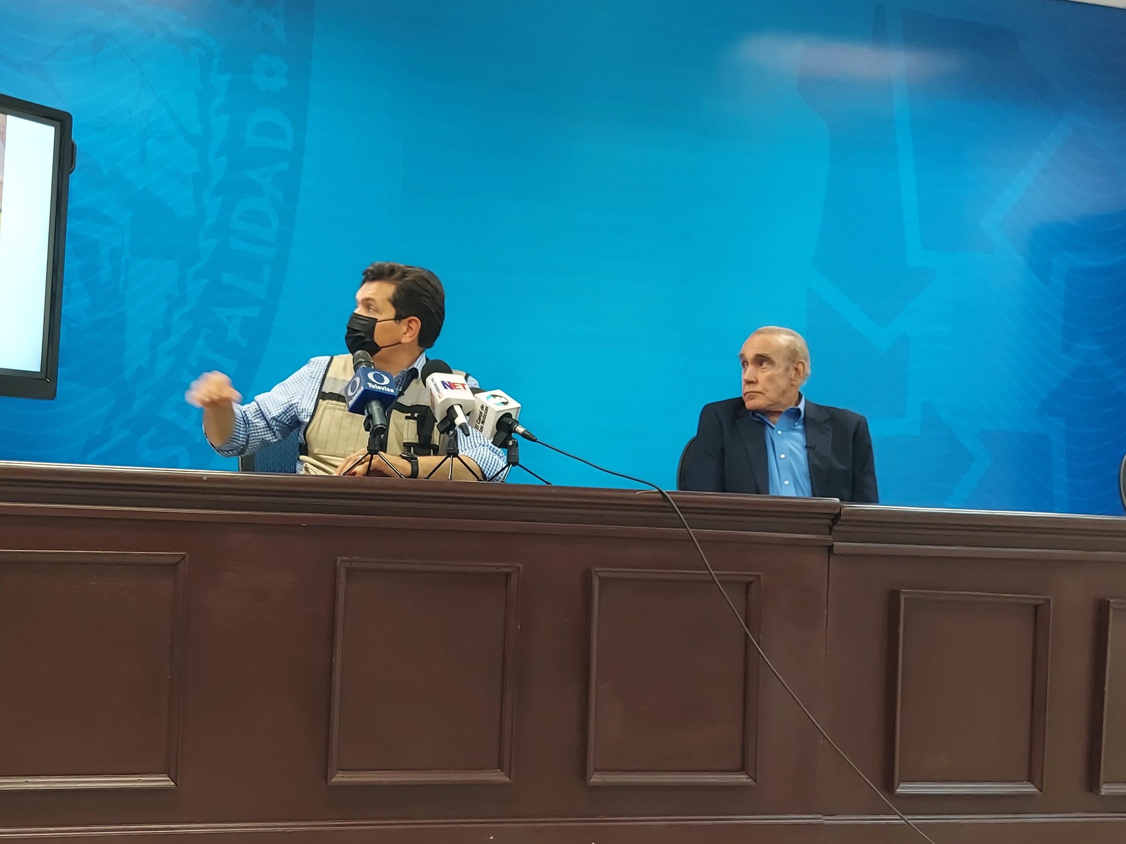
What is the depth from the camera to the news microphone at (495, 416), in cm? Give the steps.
Opposite edges: (495, 389), (495, 443)
Real size across the line of sight ~ 11.5 cm
Size in the image = 443 - 389 = 54 px
Focal length ~ 1400 px
Distance = focal length * real size / size in the image = 1400 * 11.5 / 54 = 298.1 cm
